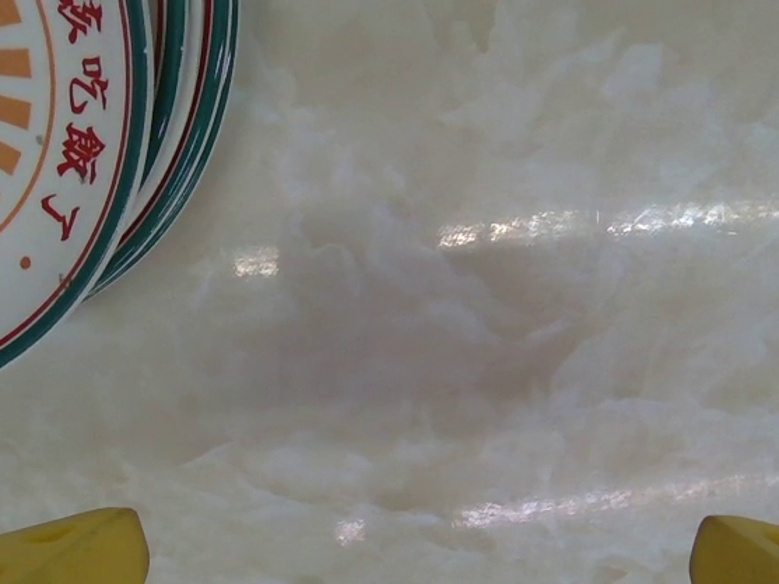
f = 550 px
Determine the axial distance between the fingertips and the round plate at [65, 83].
a) 79 mm
b) 153 mm
Answer: a) 79 mm
left or right of the gripper, the round plate at [65, 83]?
a) right
b) left
Answer: b) left
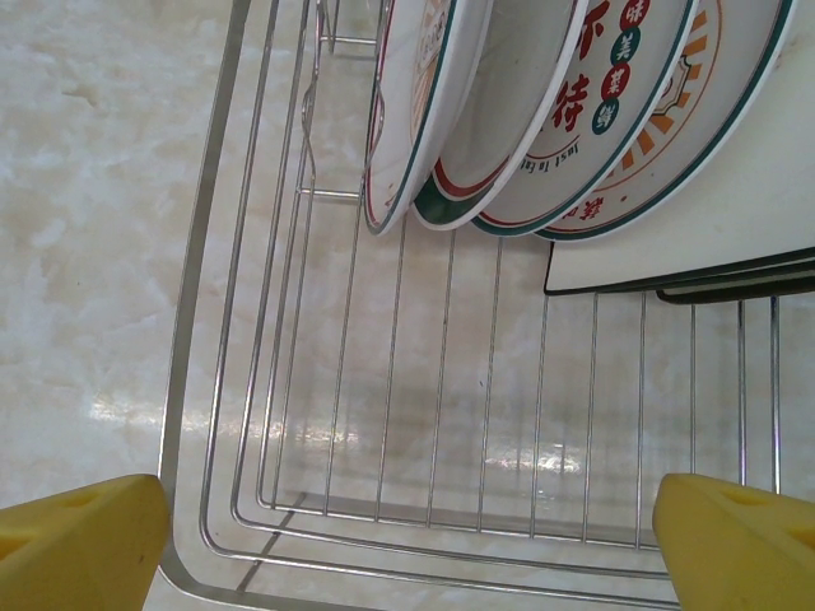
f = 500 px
Determine the axial distance between the fingertips and the round plate at [632, 41].
a) 172 mm
b) 28 mm
c) 94 mm
d) 52 mm
Answer: a) 172 mm
left or right of the gripper, the round plate at [632, 41]?
a) left
b) right
Answer: b) right
